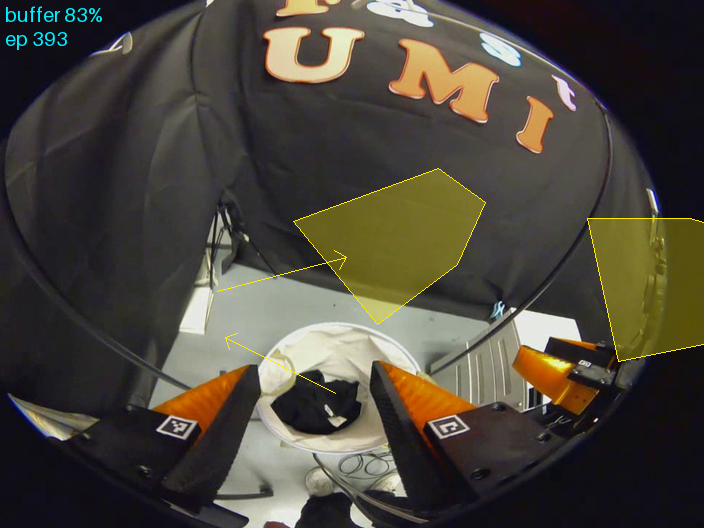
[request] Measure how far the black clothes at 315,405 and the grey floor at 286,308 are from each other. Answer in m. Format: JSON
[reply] {"value_m": 0.559}
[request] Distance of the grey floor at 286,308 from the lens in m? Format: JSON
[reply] {"value_m": 1.076}
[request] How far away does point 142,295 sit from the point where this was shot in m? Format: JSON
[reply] {"value_m": 0.573}
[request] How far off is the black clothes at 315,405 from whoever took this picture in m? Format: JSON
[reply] {"value_m": 0.657}
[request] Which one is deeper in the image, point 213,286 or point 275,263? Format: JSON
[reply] {"value": "point 275,263"}
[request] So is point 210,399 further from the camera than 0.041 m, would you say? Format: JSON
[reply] {"value": true}
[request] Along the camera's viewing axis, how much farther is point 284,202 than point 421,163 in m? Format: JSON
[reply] {"value_m": 0.168}
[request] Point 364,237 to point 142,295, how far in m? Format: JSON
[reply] {"value_m": 0.964}
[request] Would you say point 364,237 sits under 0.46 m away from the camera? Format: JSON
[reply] {"value": false}
